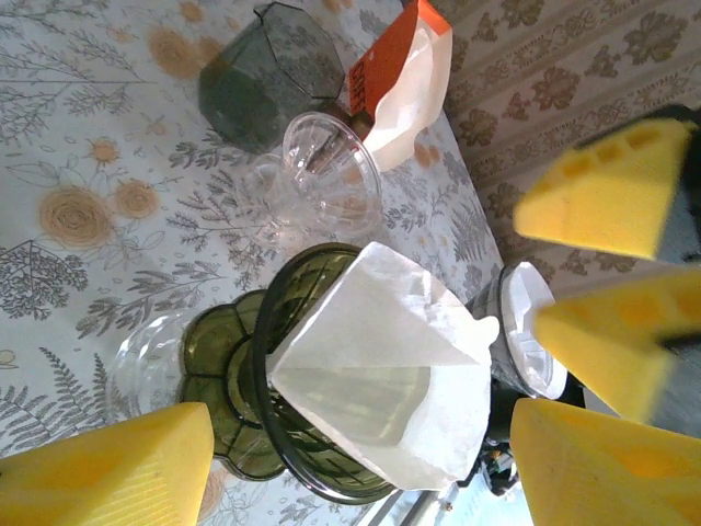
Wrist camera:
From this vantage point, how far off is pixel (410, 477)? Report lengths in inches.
5.7in
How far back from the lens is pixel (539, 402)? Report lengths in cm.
8.6cm
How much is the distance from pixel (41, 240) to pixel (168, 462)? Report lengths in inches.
9.6in
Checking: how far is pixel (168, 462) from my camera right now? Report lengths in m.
0.074m
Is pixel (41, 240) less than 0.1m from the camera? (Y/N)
N
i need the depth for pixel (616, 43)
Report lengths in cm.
60.8cm
